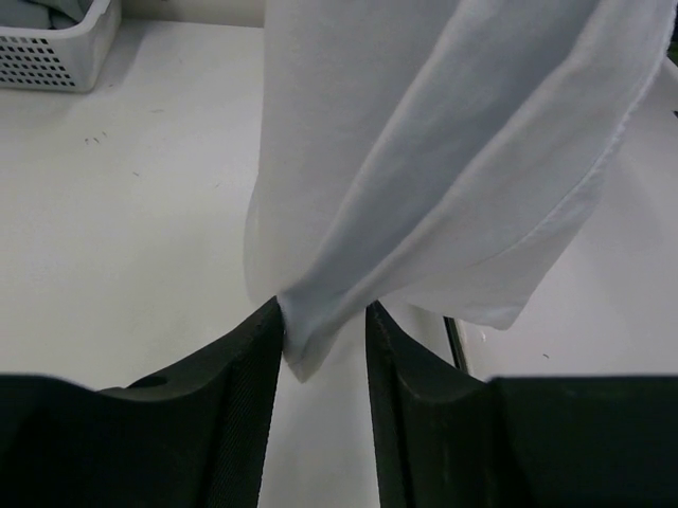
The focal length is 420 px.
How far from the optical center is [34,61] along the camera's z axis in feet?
1.653

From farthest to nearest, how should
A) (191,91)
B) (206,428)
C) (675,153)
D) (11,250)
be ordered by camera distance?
(675,153) > (191,91) > (11,250) > (206,428)

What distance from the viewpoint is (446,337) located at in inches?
16.77

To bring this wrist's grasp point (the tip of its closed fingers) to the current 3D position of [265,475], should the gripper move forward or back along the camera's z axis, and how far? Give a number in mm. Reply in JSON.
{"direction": "forward", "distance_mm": 189}

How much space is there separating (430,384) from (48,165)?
56.2cm

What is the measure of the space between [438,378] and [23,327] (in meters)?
0.434

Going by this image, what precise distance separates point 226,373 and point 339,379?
0.320m

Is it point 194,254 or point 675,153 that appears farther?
point 675,153

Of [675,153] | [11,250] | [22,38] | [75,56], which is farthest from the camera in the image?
[675,153]

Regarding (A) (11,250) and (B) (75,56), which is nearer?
(A) (11,250)

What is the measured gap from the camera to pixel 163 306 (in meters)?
0.407

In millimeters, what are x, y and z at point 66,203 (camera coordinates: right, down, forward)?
(-304, -60, 459)

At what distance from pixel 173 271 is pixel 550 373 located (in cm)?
39.7

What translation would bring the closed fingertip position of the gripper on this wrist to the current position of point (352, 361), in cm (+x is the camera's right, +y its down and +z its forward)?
(1.9, 8.3, 25.1)

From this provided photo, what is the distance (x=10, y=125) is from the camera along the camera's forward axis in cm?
51.3

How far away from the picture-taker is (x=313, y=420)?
0.366 meters

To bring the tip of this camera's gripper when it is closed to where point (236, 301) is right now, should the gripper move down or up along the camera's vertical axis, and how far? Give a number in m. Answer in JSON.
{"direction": "down", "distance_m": 0.027}

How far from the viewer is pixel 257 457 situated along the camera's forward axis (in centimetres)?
10.9

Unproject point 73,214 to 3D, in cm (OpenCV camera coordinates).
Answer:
(-29.2, -4.8, 45.3)

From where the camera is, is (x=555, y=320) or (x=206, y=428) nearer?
(x=206, y=428)

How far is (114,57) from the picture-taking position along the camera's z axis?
610mm

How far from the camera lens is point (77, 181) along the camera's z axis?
1.568 feet

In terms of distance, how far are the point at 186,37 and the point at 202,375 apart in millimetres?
724

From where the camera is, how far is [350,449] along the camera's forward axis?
14.06 inches

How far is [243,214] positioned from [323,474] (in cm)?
28.5

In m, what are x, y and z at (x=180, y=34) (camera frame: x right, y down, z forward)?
(-0.254, -0.359, 0.662)

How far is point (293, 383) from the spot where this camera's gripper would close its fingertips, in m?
0.255
